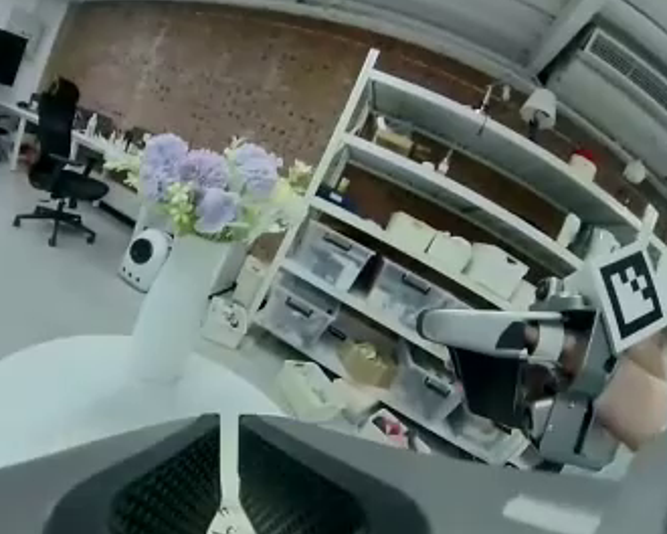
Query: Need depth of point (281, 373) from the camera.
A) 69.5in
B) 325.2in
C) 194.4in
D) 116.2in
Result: A
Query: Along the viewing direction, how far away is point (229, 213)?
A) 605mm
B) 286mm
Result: B
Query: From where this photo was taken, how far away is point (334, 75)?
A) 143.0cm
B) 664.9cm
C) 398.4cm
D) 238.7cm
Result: D
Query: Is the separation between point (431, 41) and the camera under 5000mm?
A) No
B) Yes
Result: B
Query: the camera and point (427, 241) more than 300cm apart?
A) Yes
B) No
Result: B
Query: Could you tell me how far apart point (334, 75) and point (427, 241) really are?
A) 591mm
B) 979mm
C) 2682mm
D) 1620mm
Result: D
